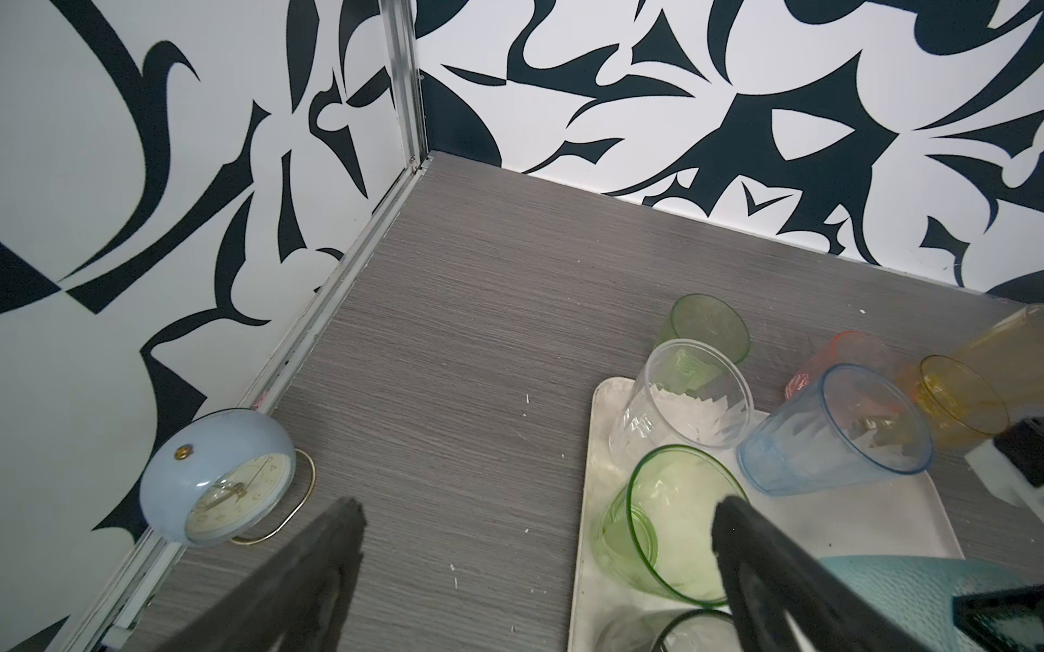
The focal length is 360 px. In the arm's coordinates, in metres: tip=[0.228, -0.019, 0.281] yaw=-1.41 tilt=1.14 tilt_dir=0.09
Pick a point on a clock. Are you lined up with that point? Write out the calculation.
Clock: at (219, 474)
Going straight down, the gripper lands at: (488, 587)
Offset right in the image ≈ -0.189 m
Offset up in the image ≈ 0.054 m
Image right, in the arm's axes = (cos(yaw), sin(yaw)) = (cos(-1.41), sin(-1.41)) = (0.160, -0.987)
Image up, in the arm's axes = (-sin(yaw), cos(yaw)) = (0.987, 0.160)
Move = offset right × image right + offset up × image up = -0.189 × (0.160, -0.987) + 0.054 × (0.987, 0.160) = (0.023, 0.195) m
New position = tip + move = (0.228, -0.019) + (0.023, 0.195) = (0.251, 0.176) m
Distance to move = √(0.023² + 0.195²) = 0.196 m
Lined up (within 0.02 m)? 0.196 ≥ 0.02, so no
